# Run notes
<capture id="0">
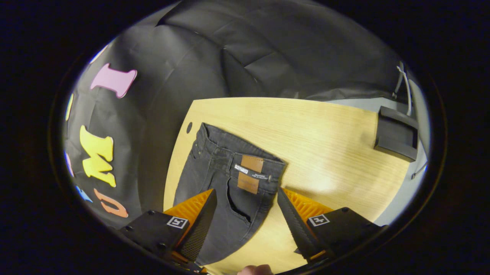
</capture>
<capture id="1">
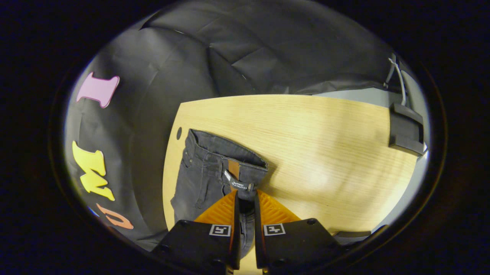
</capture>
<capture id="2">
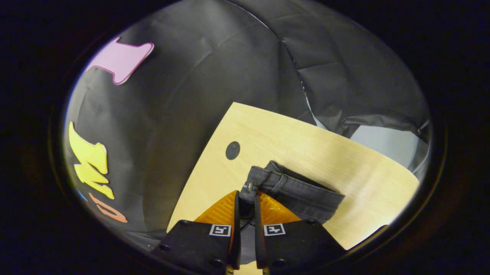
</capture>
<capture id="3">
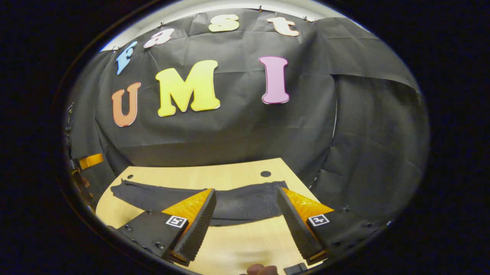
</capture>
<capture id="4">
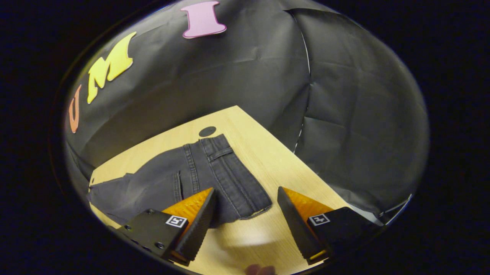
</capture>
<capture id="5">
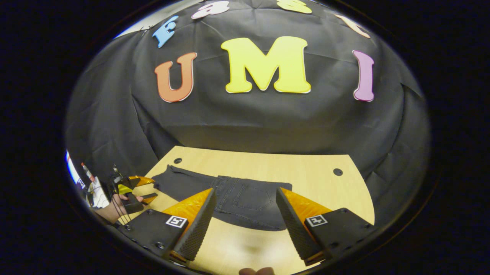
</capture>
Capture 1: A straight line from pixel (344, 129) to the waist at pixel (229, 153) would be 17.5 cm long.
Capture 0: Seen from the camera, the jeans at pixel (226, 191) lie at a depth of 22.7 cm.
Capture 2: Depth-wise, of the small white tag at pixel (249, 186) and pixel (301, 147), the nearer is the small white tag at pixel (249, 186).
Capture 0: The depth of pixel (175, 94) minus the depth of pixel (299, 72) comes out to -9.2 cm.
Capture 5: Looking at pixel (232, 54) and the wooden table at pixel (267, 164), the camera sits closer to pixel (232, 54).
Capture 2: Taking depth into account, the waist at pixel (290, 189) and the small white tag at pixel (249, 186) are 5.2 cm apart.
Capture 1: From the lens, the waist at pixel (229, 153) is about 20.1 cm away.
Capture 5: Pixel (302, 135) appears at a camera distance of 53.6 cm.
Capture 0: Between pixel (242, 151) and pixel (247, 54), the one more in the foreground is pixel (242, 151).
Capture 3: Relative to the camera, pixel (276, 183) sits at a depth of 46.3 cm.
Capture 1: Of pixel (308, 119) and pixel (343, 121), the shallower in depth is pixel (343, 121).
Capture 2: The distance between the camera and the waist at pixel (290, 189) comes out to 13.3 cm.
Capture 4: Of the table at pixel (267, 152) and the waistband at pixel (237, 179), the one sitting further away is the table.
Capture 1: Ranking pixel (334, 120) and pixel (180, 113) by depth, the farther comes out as pixel (180, 113).
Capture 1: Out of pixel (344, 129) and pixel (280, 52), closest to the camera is pixel (344, 129).
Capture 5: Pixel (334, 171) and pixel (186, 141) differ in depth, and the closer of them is pixel (334, 171).
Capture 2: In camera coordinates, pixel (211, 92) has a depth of 37.9 cm.
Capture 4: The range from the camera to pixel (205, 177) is 17.9 cm.
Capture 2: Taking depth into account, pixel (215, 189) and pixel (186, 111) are 29.2 cm apart.
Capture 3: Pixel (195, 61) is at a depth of 47.1 cm.
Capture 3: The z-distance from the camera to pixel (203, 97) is 54.5 cm.
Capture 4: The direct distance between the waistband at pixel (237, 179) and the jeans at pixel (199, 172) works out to 7.2 cm.
